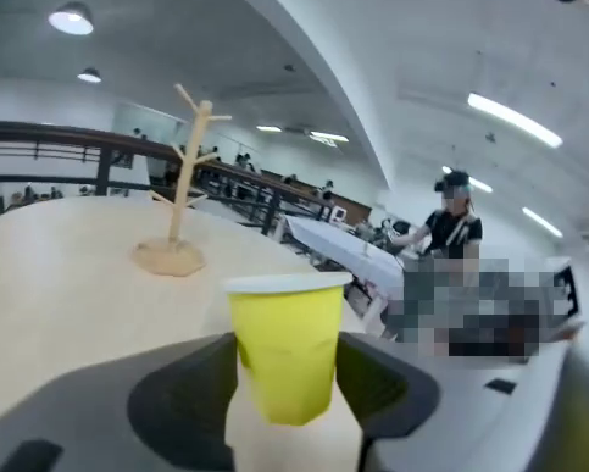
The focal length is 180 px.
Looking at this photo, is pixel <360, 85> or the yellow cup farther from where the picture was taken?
Pixel <360, 85>
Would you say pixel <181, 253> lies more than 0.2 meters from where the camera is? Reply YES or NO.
YES
